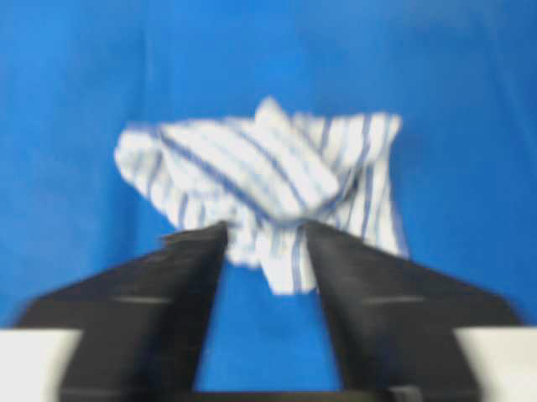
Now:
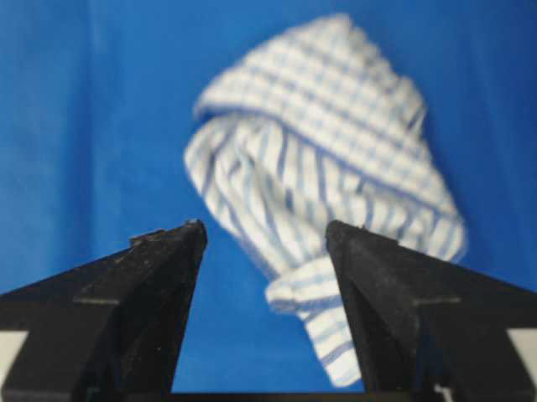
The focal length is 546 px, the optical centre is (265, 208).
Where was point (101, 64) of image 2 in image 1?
[153, 87]
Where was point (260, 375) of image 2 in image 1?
[299, 373]
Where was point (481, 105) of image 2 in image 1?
[516, 122]
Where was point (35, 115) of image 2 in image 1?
[89, 128]
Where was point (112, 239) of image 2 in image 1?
[153, 238]
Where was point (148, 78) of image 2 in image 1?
[195, 99]
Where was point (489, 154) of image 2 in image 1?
[529, 165]
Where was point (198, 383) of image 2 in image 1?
[233, 380]
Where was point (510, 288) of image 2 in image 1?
on the gripper
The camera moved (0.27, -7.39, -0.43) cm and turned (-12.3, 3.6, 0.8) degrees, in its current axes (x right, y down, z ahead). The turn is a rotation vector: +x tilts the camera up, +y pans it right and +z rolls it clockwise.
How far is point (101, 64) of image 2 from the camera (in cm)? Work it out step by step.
Match in image 1: (153, 87)
Lens distortion: small
With the camera's turn undone = (153, 87) rotated by (12.3, -3.6, -0.8) degrees = (104, -45)
Disparity in y = -45 − 64 = -109 px
Pixels from centre = -45 − 208 = -253 px
Depth = (focal length × move down − pixels from centre × move ahead) / disparity = (546 × (-7.39) − (-253) × (-0.43)) / (-109) = (-4034.94 − 108.79) / (-109) = -4143.73 / (-109) = 38.0 cm
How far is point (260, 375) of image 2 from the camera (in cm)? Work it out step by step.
Match in image 1: (299, 373)
Lens distortion: small
With the camera's turn undone = (299, 373) rotated by (12.3, -3.6, -0.8) degrees = (265, 251)
Disparity in y = 251 − 375 = -124 px
Pixels from centre = 251 − 208 = 43 px
Depth = (focal length × move down − pixels from centre × move ahead) / disparity = (546 × (-7.39) − 43 × (-0.43)) / (-124) = (-4034.94 − (-18.49)) / (-124) = -4016.45 / (-124) = 32.4 cm
